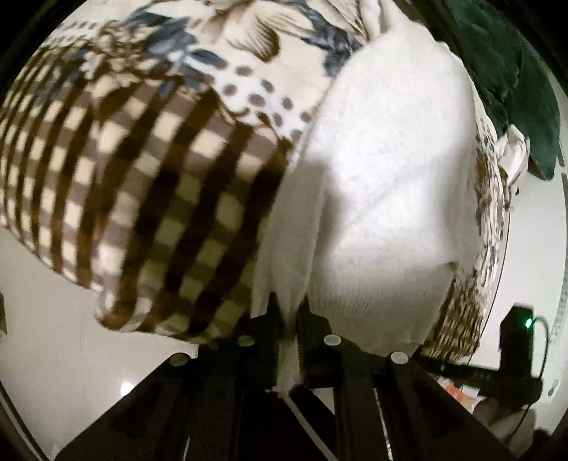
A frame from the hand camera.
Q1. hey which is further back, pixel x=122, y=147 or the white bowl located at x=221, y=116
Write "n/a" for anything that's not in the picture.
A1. n/a

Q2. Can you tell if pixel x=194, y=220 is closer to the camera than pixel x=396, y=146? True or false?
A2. True.

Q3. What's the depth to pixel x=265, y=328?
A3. Maybe 8.8 cm.

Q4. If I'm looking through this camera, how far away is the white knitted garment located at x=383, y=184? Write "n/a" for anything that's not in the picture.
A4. The depth is 15.9 cm.

